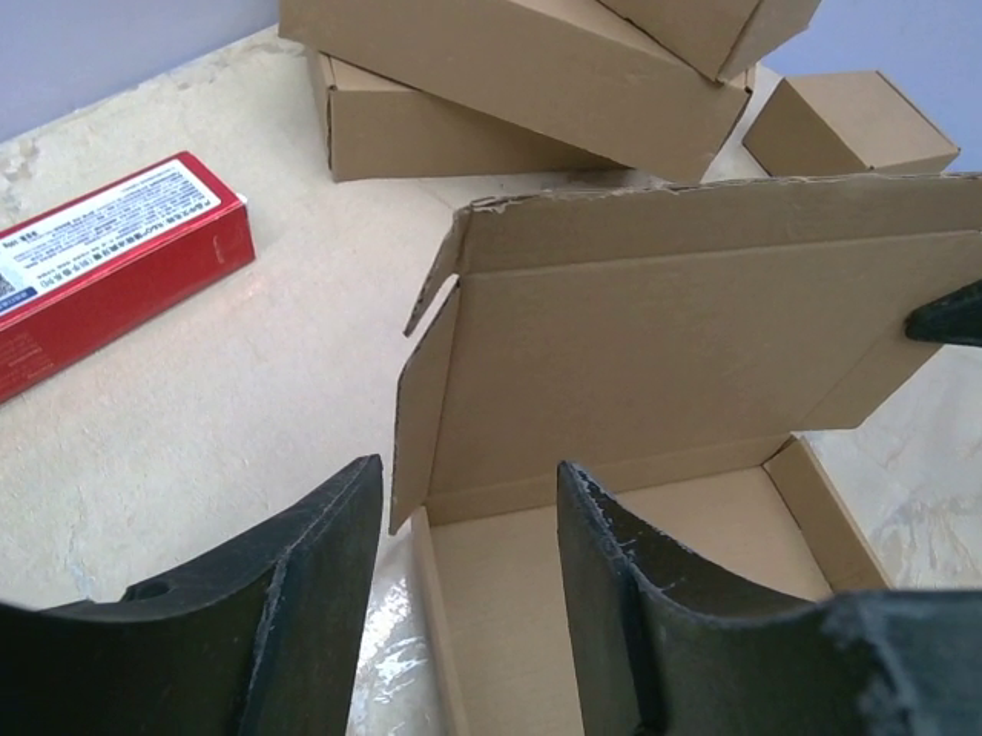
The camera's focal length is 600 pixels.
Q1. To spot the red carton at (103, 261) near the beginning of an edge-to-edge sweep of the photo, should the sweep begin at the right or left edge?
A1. left

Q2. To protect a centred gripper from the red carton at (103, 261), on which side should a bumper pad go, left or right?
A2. left

